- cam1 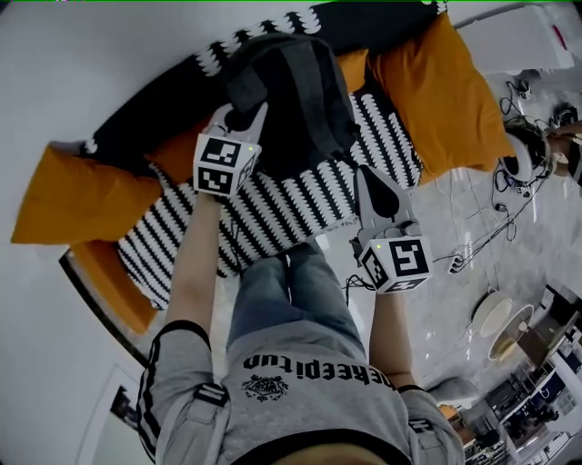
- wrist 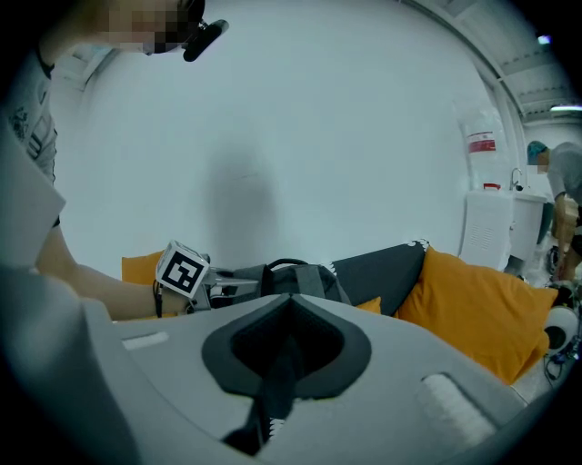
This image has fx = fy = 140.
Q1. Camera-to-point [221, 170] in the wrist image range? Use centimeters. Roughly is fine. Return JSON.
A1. {"value_cm": 44}

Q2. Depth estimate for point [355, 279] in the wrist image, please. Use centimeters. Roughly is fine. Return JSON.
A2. {"value_cm": 46}

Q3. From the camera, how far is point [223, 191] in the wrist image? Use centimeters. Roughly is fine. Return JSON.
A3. {"value_cm": 46}

